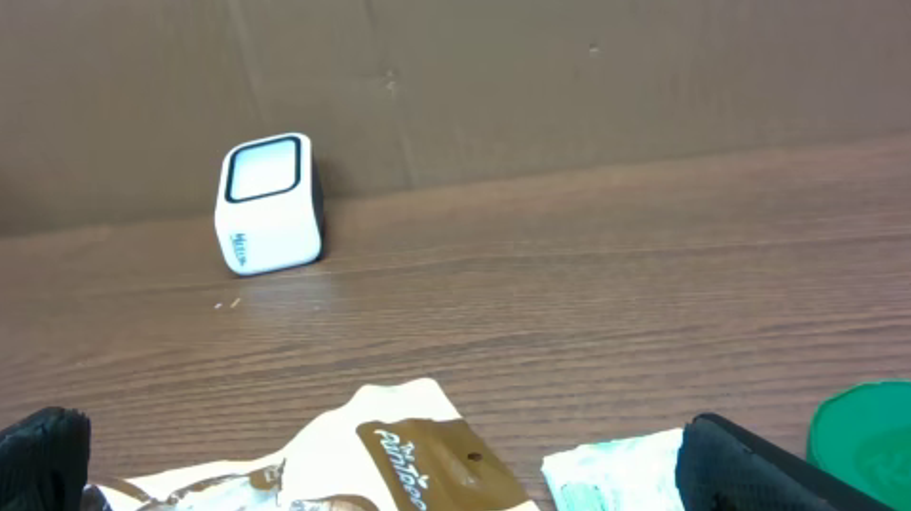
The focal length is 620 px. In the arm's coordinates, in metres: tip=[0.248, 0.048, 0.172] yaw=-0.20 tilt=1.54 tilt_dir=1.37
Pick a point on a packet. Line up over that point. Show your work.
Packet: at (385, 487)
Going straight down, the gripper lands: below the image
Gap right in the image ≈ -0.036 m
Gap up in the image ≈ 0.126 m
Image right, in the arm's axes = (cos(yaw), sin(yaw)) = (cos(-0.20), sin(-0.20)) = (0.980, -0.199)
Image up, in the arm's axes = (-sin(yaw), cos(yaw)) = (0.199, 0.980)
Move = gap right * image right + gap up * image up = -0.036 * (0.980, -0.199) + 0.126 * (0.199, 0.980) = (-0.010, 0.131) m
Goal = tip + move = (0.248, 0.048) + (-0.010, 0.131) = (0.238, 0.179) m
Length of the move = sqrt((-0.010)^2 + 0.131^2) = 0.131 m
Lined up to begin with (within 0.02 m)? 0.131 >= 0.02, so no
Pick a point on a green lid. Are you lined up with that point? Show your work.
Green lid: at (906, 435)
Going straight down, the gripper lands: below the image
Gap right in the image ≈ 0.138 m
Gap up in the image ≈ 0.068 m
Image right, in the arm's axes = (cos(yaw), sin(yaw)) = (cos(-0.20), sin(-0.20)) = (0.980, -0.199)
Image up, in the arm's axes = (-sin(yaw), cos(yaw)) = (0.199, 0.980)
Move = gap right * image right + gap up * image up = 0.138 * (0.980, -0.199) + 0.068 * (0.199, 0.980) = (0.149, 0.039) m
Goal = tip + move = (0.248, 0.048) + (0.149, 0.039) = (0.397, 0.087) m
Length of the move = sqrt(0.149^2 + 0.039^2) = 0.154 m
Lined up (within 0.02 m)? 0.154 >= 0.02, so no
